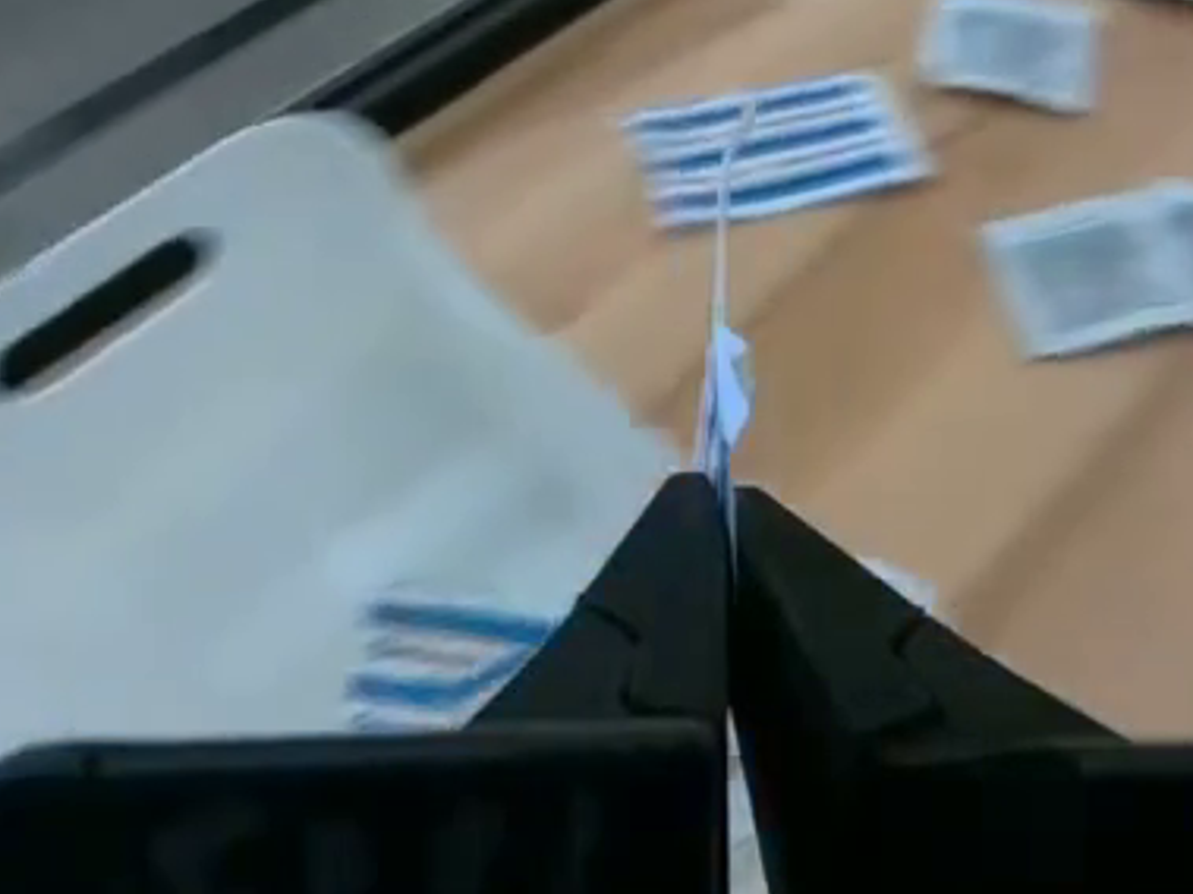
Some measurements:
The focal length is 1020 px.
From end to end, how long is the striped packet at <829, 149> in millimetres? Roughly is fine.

89mm

